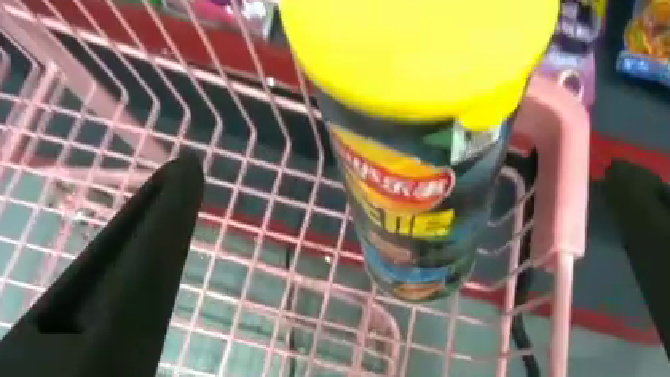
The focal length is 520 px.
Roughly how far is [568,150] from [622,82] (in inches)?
12.39

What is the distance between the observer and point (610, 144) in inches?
17.80

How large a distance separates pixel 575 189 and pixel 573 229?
0.057 feet

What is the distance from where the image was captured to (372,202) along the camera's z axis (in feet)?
0.59

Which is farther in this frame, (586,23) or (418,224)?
(586,23)

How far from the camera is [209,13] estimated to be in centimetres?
47.5

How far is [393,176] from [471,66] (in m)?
0.04

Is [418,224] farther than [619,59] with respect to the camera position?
No

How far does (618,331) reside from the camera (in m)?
0.80

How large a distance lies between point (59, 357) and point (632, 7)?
0.55 m

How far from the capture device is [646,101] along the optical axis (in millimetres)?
461

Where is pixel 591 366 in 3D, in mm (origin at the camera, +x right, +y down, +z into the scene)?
(437, 304, 849)

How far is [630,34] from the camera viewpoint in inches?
18.12

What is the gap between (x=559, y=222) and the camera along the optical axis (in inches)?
8.04

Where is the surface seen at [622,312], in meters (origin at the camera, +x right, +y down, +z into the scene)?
(0.461, 0.198, 0.796)

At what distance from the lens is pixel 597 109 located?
457 millimetres

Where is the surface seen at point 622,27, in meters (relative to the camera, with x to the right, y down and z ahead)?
(0.280, -0.155, 0.487)

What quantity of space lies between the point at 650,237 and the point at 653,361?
3.057ft

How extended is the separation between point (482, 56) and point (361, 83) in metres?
0.03

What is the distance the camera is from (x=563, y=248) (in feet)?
0.66

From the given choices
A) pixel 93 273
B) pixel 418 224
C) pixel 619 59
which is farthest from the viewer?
pixel 619 59

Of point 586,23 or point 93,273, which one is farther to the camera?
point 586,23

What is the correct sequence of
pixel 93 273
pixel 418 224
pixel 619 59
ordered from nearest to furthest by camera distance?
pixel 93 273, pixel 418 224, pixel 619 59
